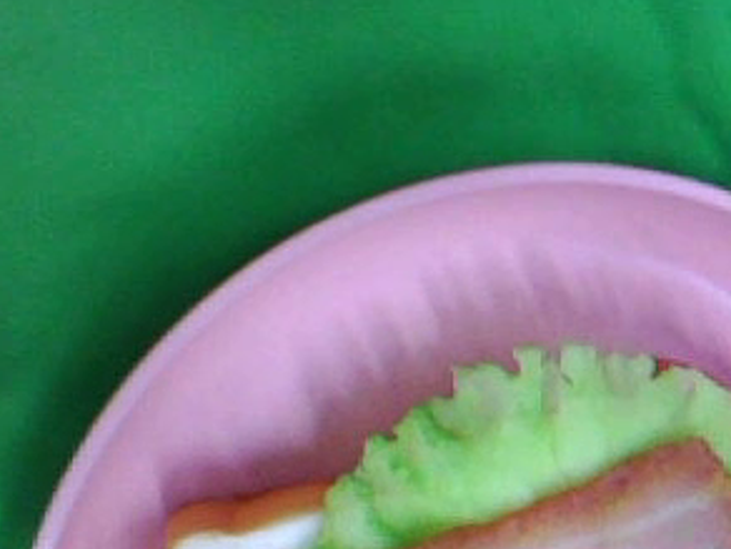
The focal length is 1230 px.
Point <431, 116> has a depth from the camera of 26 centimeters.
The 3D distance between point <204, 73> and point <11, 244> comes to 5 centimeters.
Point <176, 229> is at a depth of 26 centimeters.
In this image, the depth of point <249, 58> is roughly 26 centimeters.
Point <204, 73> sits 26 centimeters from the camera.
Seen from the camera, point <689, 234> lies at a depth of 25 centimeters.
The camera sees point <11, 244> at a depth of 25 centimeters.
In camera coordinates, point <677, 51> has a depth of 27 centimeters.
